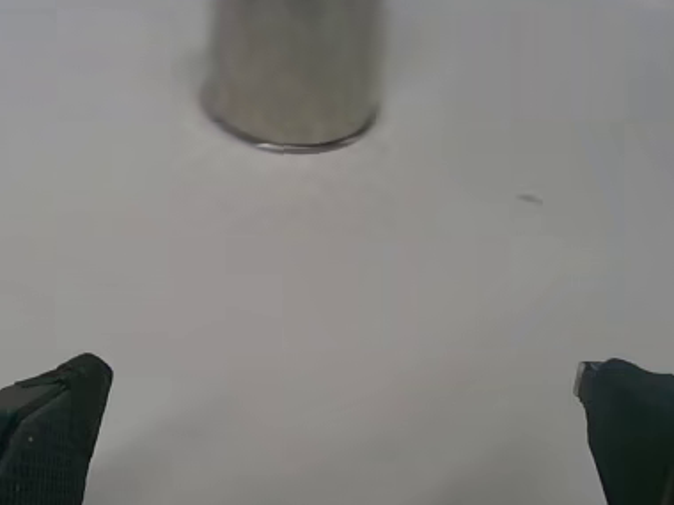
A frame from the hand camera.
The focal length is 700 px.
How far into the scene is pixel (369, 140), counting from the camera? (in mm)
about 226 mm
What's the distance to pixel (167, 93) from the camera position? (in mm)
about 232 mm
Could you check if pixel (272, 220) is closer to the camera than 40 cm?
yes
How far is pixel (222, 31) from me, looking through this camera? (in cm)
about 22.2 cm
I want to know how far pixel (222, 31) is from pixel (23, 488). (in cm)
about 17.9 cm
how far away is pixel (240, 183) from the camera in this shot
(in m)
about 0.206 m
